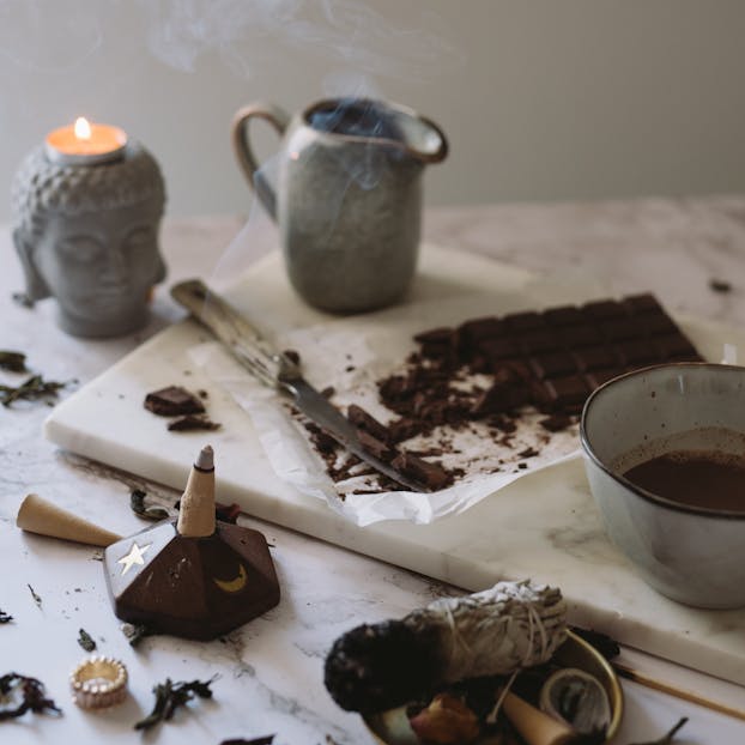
Relative to the camera, is the knife farther off than the brass dish? (Y/N) -> Y
Estimate the camera's range to the chocolate bar piece located at 533,359. -> 960 mm
How far does the gray ceramic pitcher lie from the point of view of this shot? -> 997 mm
If you measured straight from the knife located at 279,370 to the brass dish located at 567,654 with a ruler, what would you get? -> 226 mm
What's the straight distance from the chocolate bar piece located at 533,359 over to the ceramic bowl located at 732,432? -> 133 mm
Range to the ceramic bowl located at 732,432? -> 857 mm
The spot at 379,637 nearer to the lens than the spot at 575,110? (Y/N) -> Y
